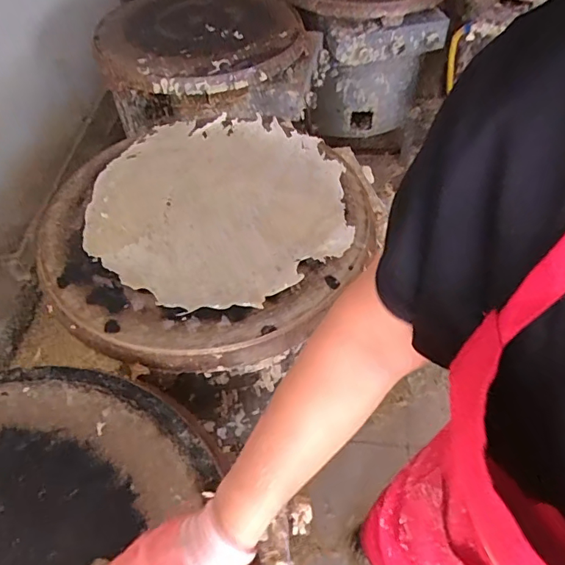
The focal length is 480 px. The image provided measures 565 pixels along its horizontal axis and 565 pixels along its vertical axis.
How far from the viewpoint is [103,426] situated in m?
0.607

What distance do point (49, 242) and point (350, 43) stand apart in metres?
0.940

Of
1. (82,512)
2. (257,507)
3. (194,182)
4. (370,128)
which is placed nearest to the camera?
(257,507)

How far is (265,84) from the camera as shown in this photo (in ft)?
3.745

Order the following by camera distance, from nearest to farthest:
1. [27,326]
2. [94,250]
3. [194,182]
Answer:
[94,250] < [194,182] < [27,326]

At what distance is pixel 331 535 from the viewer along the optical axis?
1.117m

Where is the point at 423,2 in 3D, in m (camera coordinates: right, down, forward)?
(0.377, -0.747, 1.283)

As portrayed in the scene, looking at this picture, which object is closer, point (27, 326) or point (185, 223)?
point (185, 223)

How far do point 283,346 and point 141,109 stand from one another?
2.510ft

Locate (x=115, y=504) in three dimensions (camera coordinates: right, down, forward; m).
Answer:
(-0.191, 0.254, 0.550)

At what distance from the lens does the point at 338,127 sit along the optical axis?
1.567 m

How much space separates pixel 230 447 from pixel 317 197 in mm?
544

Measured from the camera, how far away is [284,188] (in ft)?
2.808

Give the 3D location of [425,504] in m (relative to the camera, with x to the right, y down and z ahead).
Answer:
(0.170, 0.264, 0.572)

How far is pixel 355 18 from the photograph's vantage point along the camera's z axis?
4.134ft

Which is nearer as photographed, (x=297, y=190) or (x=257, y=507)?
(x=257, y=507)

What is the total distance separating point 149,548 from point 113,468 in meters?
0.189

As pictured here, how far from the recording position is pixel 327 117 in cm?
152.4

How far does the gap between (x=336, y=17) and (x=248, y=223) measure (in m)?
0.763

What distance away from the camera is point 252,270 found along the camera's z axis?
74.1 cm

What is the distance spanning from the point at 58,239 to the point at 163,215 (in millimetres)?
176

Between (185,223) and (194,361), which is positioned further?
(185,223)

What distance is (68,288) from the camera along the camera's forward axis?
0.742 meters
